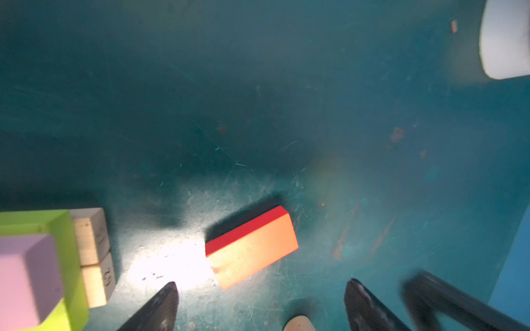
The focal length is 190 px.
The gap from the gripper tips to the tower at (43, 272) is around 0.091m.
